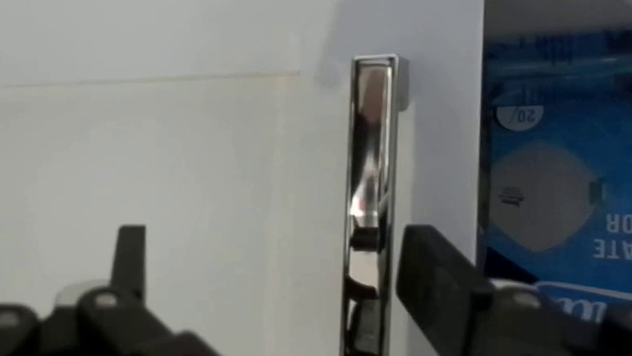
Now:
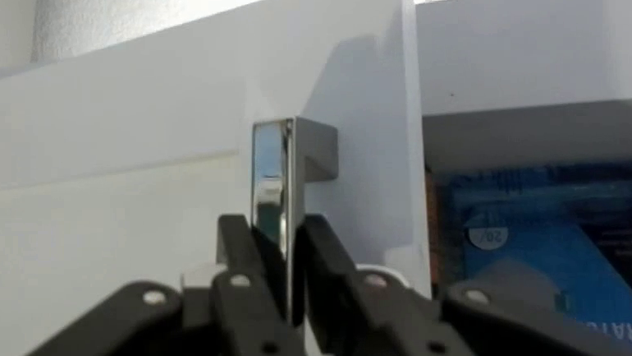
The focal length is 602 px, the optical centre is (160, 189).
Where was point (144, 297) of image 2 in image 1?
on the gripper
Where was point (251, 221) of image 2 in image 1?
moved
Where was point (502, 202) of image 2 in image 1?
[544, 76]
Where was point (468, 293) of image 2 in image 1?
on the gripper
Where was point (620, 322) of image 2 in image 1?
out of view
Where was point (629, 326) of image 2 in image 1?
out of view
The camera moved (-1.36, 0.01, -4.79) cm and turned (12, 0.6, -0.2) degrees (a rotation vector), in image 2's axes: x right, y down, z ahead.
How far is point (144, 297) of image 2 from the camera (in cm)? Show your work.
Same point in image 1: it moves with the camera, so can't triangulate
Depth ≈ 11.9 cm
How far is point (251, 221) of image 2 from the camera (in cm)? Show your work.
Same point in image 1: it moved, so can't triangulate
Depth ≈ 16.0 cm
